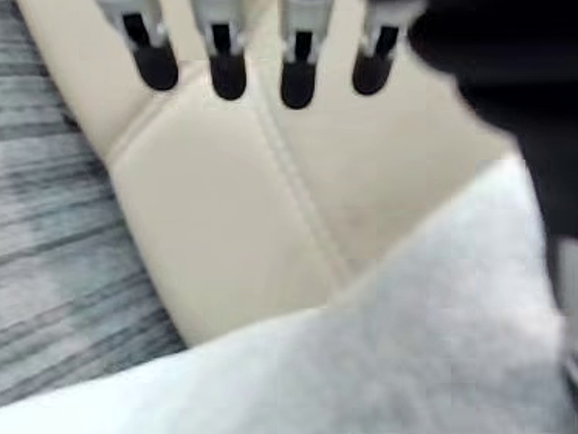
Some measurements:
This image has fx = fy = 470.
Depth difference? the surface at <372, 281> vs. the surface at <459, 70>.
[A] 8.6 centimeters
[B] 5.7 centimeters
[A] 8.6 centimeters
If you measured from the camera, would the surface at <504, 330> or the surface at <473, 67> be closer?
[A] the surface at <504, 330>
[B] the surface at <473, 67>
[B] the surface at <473, 67>
For this image, is the surface at <530, 371> less than 5 centimeters away from the camera?
[A] No
[B] Yes
[A] No
What's the camera's distance to the surface at <454, 225>?
[A] 12.5 centimeters
[B] 21.0 centimeters
[A] 12.5 centimeters
Guess how far the surface at <543, 411> is from the lens.
[A] 5.3 centimeters
[B] 9.1 centimeters
[C] 26.6 centimeters
[D] 15.5 centimeters
[B] 9.1 centimeters
If I drew a straight line from the surface at <454, 225> to the surface at <543, 411>, how long would it be?
[A] 2.9 centimeters
[B] 4.9 centimeters
[C] 1.7 centimeters
[D] 1.0 centimeters
[B] 4.9 centimeters
